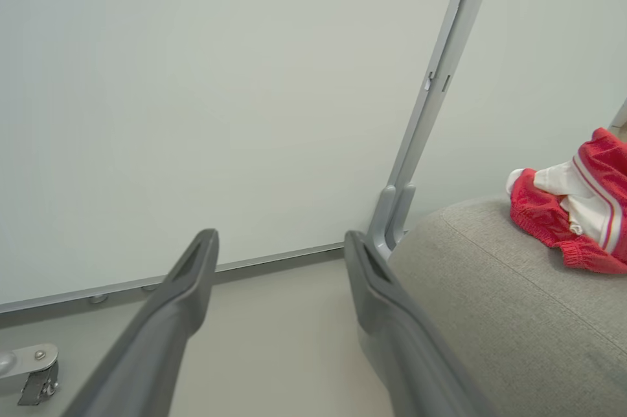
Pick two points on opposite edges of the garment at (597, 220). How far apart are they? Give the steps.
Actual size: about 15.7 cm
Edges: (590, 269), (611, 134)
Size in the image = sqrt((611 - 590)^2 + (269 - 134)^2) = 137 px
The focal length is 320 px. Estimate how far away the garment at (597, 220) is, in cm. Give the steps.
Depth = focal length * actual size / size in the image = 320 * 15.7 / 137 = 36.7 cm
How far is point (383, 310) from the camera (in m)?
0.078
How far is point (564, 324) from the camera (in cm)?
33.9
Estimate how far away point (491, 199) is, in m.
0.533
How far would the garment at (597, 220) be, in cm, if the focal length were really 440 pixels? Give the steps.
Depth = focal length * actual size / size in the image = 440 * 15.7 / 137 = 50.4 cm
